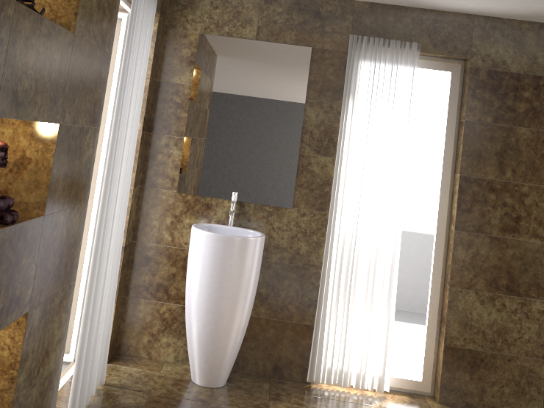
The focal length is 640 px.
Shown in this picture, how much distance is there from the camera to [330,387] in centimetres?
436

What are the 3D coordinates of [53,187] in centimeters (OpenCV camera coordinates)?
(-86, -6, 251)

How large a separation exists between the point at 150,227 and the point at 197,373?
93 cm

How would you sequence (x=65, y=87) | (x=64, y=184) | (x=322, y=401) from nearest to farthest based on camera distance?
(x=65, y=87), (x=64, y=184), (x=322, y=401)

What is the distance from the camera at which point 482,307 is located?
4.33 metres

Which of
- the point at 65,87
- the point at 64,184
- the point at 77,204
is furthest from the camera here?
the point at 77,204

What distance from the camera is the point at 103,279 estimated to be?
3.40 metres

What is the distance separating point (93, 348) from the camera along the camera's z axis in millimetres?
3465

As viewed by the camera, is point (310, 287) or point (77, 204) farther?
point (310, 287)

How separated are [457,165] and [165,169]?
1.94 meters

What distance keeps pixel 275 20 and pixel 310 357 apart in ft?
7.15

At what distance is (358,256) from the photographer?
4254 mm

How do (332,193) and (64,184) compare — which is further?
(332,193)

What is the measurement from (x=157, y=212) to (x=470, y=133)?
2117mm

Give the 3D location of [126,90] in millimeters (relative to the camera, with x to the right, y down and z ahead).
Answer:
(-763, -581, 3251)

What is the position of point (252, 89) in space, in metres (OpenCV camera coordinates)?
(-0.13, -0.76, 4.19)

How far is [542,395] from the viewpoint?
437 cm

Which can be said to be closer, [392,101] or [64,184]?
[64,184]

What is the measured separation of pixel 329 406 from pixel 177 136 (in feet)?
6.13

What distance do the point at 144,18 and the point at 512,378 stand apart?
10.4ft

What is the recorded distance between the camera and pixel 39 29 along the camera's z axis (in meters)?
2.05

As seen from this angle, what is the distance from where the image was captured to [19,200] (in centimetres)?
246

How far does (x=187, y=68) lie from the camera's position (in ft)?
13.7
